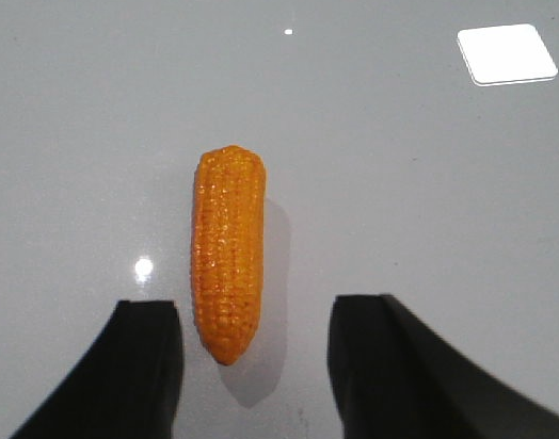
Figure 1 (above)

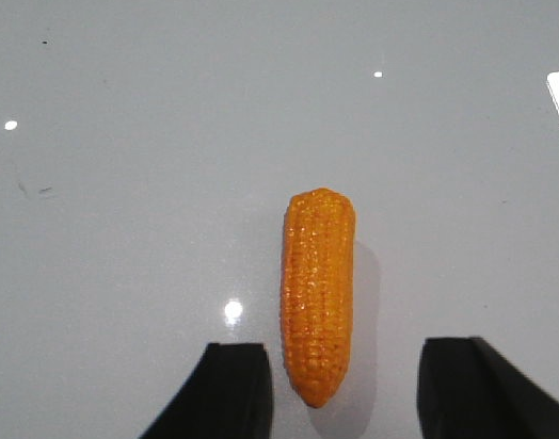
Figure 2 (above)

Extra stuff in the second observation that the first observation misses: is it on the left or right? Left.
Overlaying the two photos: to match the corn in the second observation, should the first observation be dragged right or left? Right.
